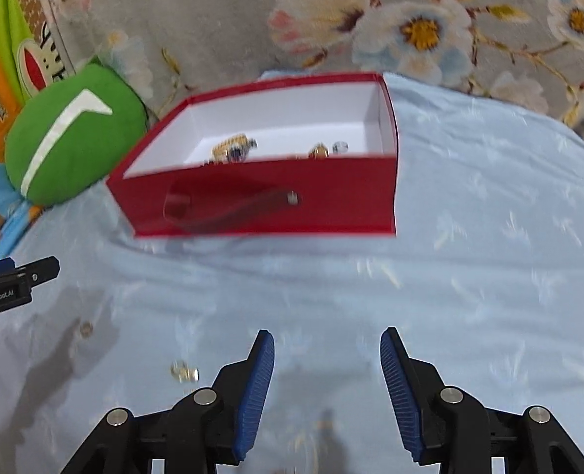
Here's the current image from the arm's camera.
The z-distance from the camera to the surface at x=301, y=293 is 0.26 m.
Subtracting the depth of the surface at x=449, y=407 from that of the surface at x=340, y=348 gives 0.15 m.
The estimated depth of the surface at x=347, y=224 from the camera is 0.30 m.
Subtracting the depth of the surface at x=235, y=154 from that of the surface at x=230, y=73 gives 0.10 m.
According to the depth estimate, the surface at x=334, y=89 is 0.43 m from the camera.
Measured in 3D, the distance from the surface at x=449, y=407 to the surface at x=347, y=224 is 0.25 m.
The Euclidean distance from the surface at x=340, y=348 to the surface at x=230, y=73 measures 0.55 m.
